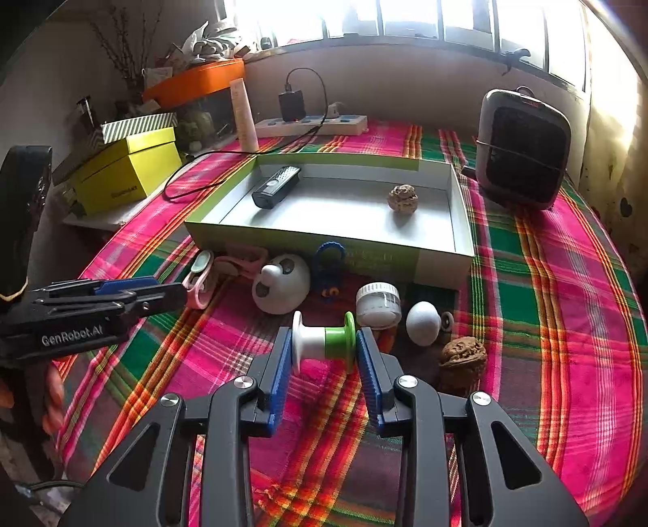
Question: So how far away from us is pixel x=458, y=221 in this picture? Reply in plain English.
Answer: Roughly 0.189m.

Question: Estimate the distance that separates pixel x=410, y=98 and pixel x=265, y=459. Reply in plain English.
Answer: They're about 0.648m apart.

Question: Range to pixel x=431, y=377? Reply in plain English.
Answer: Roughly 0.126m.

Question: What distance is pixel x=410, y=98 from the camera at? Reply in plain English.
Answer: 0.445m or so.

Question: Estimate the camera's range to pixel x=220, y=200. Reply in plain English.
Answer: Somewhere near 0.246m.

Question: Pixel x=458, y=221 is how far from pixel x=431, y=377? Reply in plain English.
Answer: I get 0.133m.

